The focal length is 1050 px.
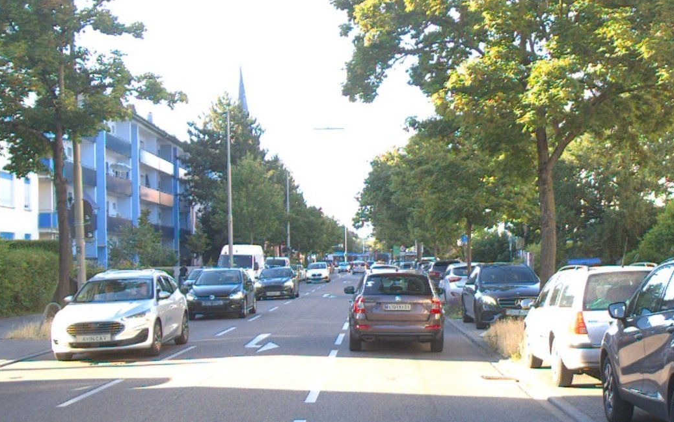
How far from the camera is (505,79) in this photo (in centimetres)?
1622

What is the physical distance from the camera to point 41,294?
3479 centimetres

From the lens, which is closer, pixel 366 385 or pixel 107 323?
pixel 366 385

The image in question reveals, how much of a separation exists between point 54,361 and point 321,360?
522 centimetres

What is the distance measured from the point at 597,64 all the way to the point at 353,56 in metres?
6.06

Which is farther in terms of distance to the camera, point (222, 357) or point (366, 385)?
point (222, 357)

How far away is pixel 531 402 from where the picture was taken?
12.0 meters

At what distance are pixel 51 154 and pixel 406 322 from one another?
1249 cm

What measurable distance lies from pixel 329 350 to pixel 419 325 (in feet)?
7.44

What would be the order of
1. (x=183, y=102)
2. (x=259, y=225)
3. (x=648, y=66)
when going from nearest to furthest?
(x=648, y=66) < (x=183, y=102) < (x=259, y=225)

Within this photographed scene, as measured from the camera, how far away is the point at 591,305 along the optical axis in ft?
41.2

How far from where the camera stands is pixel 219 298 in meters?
31.4

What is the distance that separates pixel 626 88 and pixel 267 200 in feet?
148

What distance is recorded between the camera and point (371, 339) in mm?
18030

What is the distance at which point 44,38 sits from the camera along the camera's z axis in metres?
25.1

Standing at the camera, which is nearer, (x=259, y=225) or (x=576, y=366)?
(x=576, y=366)

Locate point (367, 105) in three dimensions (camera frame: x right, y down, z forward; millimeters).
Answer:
(587, -1912, 20166)

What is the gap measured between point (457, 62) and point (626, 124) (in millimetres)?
3317

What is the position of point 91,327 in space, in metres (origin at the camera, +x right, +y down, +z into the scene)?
(-4.29, 1.95, 18.62)

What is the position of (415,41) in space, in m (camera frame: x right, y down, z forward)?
(1.45, -2.99, 19.58)

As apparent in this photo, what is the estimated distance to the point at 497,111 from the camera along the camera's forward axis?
17.5 m

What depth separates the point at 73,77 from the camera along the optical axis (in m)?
26.0

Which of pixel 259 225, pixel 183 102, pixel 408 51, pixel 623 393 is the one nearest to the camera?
pixel 623 393
